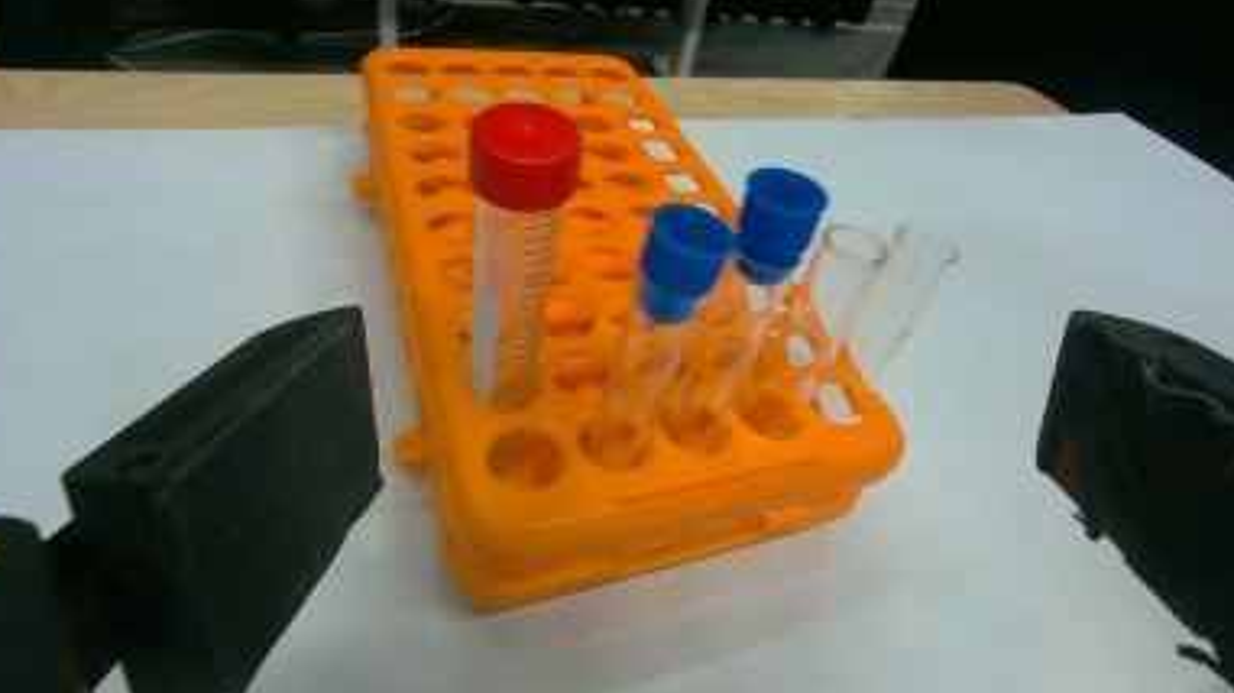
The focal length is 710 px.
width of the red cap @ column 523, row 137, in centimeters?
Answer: About 1.9 cm
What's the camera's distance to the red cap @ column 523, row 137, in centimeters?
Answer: About 12.7 cm
